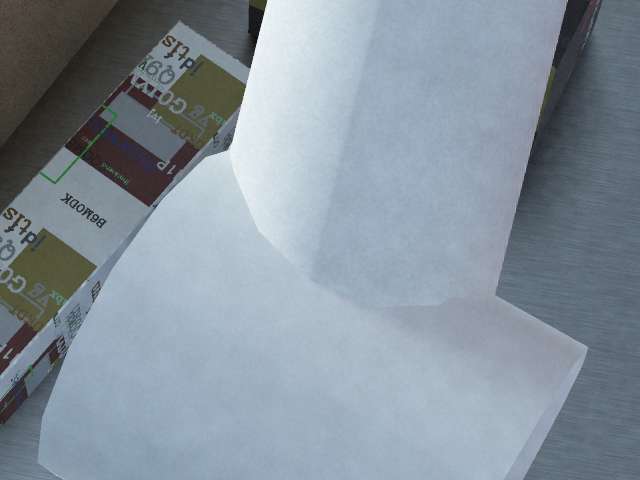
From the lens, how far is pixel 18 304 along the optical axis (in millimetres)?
748

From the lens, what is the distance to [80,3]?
81.5 cm

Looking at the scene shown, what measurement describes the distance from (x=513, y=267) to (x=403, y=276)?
1.366ft

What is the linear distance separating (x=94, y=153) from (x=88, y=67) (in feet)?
0.239

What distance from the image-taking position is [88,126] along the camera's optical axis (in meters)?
0.781

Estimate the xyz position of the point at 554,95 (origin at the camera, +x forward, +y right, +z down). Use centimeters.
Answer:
(81.0, 9.3, -5.8)

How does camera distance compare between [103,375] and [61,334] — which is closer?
[103,375]

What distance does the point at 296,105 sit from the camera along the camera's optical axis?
40.0 cm

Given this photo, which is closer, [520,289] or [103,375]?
[103,375]

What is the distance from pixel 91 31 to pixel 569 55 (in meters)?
0.199

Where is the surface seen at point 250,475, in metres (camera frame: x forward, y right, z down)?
(0.387, -0.013, 0.045)

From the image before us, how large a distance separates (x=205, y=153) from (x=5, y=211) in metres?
0.080

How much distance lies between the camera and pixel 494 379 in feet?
1.272

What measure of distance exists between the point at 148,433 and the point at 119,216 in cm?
37.7

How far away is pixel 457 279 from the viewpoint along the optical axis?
0.402 m

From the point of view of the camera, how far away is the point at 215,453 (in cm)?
38.9

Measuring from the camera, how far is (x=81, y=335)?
39.3 centimetres

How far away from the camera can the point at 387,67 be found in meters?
0.394

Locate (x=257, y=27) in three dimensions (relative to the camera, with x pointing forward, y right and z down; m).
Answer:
(0.839, -0.026, -0.088)

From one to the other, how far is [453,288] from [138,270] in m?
0.062
